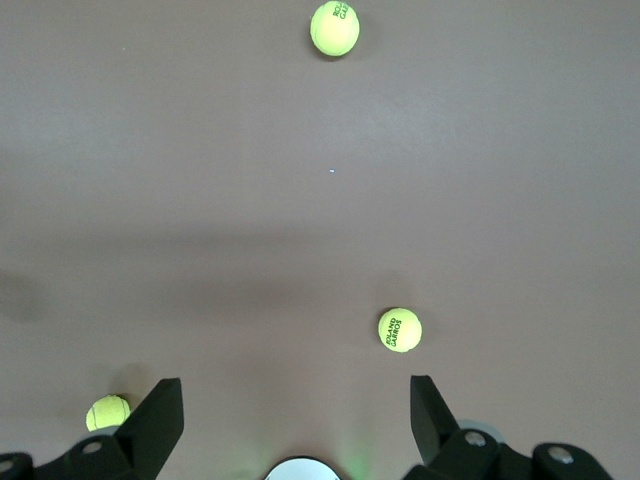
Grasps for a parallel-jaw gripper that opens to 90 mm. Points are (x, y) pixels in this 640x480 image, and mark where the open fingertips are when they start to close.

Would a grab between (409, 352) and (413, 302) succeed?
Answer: Yes

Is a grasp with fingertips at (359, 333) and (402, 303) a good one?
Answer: No

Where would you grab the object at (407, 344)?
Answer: [[373, 336], [423, 317]]

